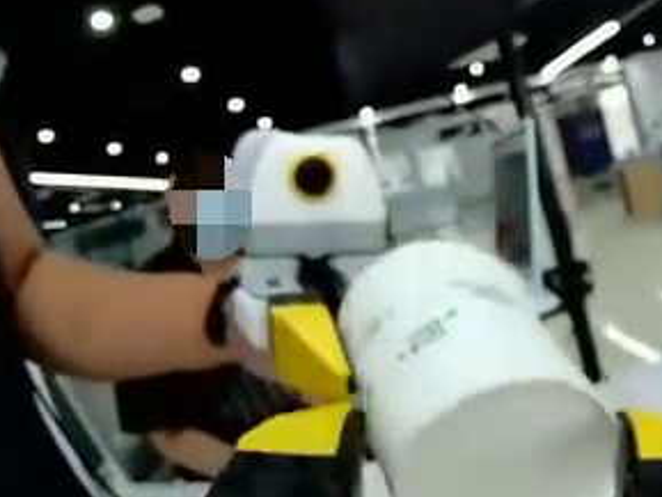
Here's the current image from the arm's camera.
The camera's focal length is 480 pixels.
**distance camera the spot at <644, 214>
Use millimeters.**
4651 mm

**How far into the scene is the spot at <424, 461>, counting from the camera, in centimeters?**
9.2 cm

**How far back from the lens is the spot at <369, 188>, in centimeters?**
25.7 cm

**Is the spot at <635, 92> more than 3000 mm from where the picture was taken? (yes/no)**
yes

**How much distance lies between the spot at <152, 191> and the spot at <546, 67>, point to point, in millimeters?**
5313 mm

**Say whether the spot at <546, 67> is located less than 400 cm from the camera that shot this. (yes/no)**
no

